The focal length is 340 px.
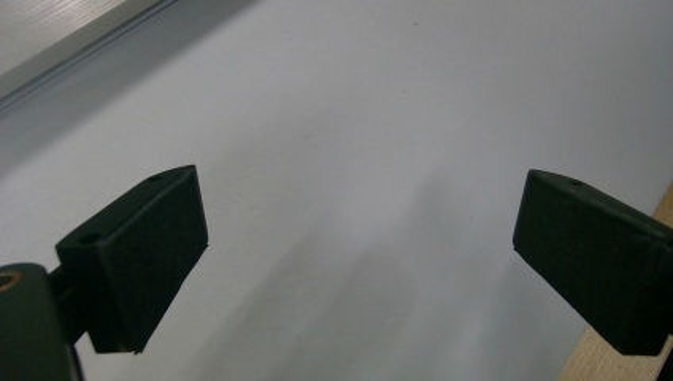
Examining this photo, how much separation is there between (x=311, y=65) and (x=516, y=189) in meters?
0.12

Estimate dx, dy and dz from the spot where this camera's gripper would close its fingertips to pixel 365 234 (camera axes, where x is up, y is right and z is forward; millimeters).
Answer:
(-11, 2, 25)

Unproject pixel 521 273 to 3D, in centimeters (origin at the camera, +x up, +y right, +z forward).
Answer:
(-3.1, 7.0, 12.8)

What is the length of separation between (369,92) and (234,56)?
0.08 meters

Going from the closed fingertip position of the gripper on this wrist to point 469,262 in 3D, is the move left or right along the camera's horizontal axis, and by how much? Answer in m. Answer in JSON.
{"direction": "right", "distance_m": 0.040}

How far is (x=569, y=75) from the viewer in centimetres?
17.5

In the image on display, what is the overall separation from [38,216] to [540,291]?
206mm

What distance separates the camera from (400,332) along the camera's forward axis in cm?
11.9

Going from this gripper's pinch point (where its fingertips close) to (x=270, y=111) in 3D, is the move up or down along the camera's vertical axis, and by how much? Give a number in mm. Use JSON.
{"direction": "up", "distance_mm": 45}

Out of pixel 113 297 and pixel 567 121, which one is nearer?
pixel 113 297

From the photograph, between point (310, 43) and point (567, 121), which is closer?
point (567, 121)

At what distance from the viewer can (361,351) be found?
0.12m

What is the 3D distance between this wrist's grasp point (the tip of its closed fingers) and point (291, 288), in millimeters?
43

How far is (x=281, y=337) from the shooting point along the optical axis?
0.394 ft

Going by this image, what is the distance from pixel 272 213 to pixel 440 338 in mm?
79

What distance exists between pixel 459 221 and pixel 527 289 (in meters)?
0.03

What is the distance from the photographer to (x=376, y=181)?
14.9 cm

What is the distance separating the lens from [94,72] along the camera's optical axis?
18.7 cm

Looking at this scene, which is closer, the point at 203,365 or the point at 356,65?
the point at 203,365

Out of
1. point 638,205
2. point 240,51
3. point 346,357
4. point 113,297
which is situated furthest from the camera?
point 240,51

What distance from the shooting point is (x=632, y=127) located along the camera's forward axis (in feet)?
0.52

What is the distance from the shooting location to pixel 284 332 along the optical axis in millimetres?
121

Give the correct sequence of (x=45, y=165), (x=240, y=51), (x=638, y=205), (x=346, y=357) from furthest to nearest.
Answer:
(x=240, y=51) > (x=45, y=165) > (x=638, y=205) > (x=346, y=357)

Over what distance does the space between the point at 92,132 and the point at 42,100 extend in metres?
0.04

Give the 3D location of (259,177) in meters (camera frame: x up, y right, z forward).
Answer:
(0.006, -0.033, 0.152)

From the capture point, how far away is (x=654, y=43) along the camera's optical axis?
183 mm

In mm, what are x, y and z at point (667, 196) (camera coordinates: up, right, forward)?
(-3, 137, 141)
